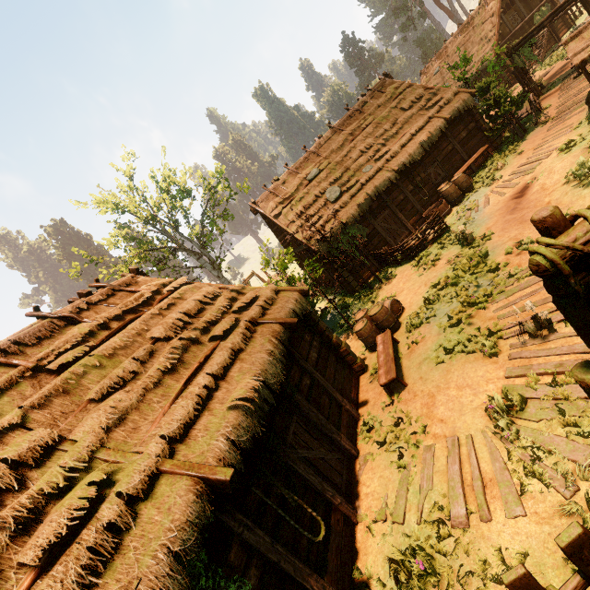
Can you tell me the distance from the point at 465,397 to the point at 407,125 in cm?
1631

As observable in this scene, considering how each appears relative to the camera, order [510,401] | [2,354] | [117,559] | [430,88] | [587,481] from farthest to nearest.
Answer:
[430,88]
[2,354]
[510,401]
[587,481]
[117,559]

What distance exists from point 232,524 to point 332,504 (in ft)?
7.90

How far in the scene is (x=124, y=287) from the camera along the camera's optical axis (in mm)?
9664

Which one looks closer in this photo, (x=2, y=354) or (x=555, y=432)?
(x=555, y=432)

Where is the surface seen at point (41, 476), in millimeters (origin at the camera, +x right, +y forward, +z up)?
(-3522, 4105, -2521)

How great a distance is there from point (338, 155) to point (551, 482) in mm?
17954

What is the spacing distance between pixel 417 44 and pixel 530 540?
78458 millimetres

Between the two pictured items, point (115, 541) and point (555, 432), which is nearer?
point (115, 541)

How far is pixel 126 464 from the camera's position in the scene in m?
4.18

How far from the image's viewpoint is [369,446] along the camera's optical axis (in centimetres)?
715

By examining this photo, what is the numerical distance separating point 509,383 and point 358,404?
4.03m

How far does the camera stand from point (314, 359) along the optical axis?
333 inches

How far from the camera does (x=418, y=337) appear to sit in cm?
881

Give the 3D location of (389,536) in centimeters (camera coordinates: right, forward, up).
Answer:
(170, 529, -433)

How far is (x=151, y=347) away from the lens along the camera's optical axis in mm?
6672

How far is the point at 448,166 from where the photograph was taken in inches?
661

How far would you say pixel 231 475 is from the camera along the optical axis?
3.89m

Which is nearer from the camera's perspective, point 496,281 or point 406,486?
point 406,486

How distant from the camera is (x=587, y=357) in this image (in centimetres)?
511

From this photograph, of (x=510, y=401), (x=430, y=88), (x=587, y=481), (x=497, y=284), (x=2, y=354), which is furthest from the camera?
(x=430, y=88)

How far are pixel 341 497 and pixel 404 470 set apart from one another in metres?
1.38

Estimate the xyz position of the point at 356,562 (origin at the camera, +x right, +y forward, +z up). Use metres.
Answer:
(1.12, 5.38, -4.89)
